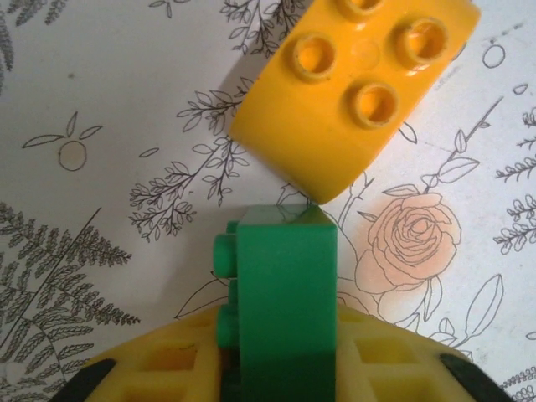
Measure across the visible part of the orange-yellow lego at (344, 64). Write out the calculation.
Actual size ≈ 3.1 cm
Edge pixels: (295, 26), (408, 114)
Size in pixels = sqrt((408 - 295)^2 + (114 - 26)^2) = 143 px
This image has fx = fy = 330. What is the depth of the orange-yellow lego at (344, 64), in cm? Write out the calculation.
Depth = focal length * actual size / size in pixels = 330 * 3.1 / 143 = 7.2 cm
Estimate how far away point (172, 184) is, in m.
0.091
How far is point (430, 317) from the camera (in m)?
0.096
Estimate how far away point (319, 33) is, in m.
0.068
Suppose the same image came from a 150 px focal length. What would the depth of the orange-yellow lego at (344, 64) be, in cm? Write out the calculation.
Depth = focal length * actual size / size in pixels = 150 * 3.1 / 143 = 3.3 cm
